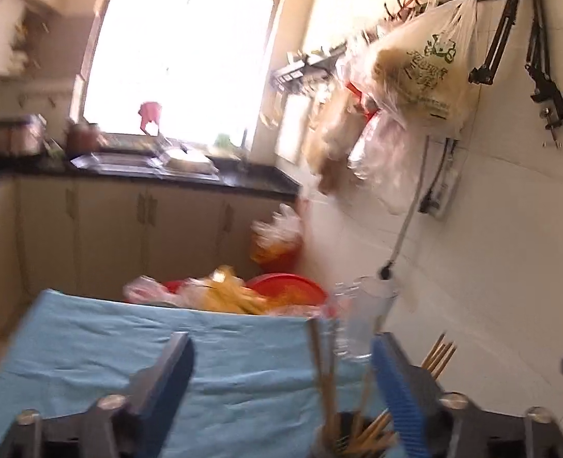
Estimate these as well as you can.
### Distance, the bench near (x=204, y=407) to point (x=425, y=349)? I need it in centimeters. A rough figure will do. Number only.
51

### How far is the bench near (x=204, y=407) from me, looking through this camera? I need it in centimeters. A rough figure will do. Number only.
39

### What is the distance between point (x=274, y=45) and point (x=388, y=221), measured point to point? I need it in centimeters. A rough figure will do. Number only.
151

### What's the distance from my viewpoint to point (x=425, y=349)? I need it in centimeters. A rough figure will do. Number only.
64

